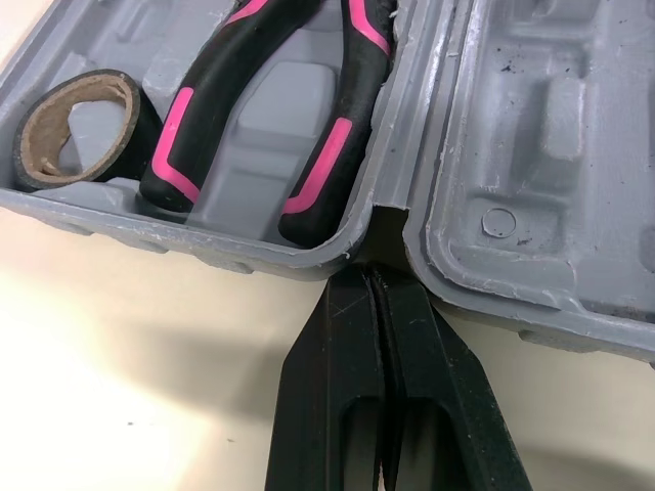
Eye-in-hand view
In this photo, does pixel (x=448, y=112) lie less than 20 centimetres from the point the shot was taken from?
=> Yes.
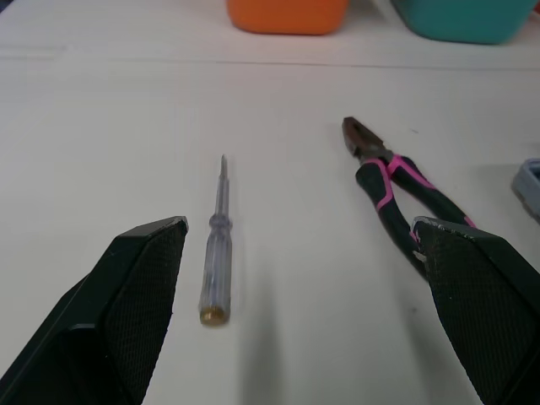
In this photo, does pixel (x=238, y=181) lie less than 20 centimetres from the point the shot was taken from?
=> No.
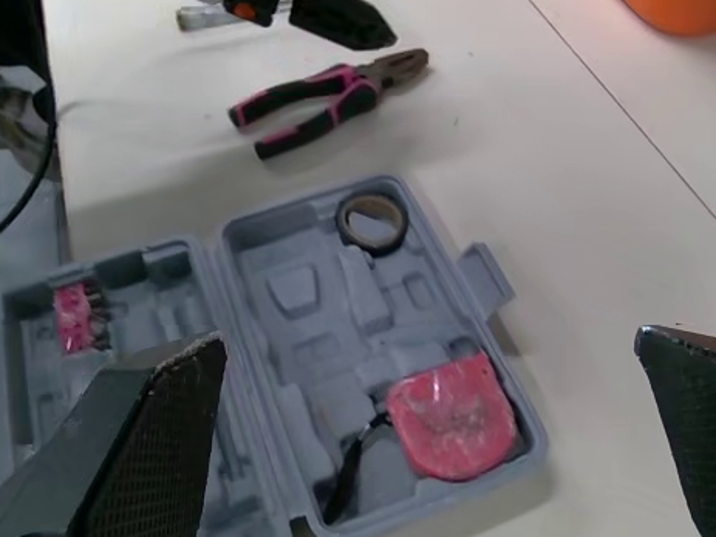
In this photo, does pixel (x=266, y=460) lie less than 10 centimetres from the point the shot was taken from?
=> No.
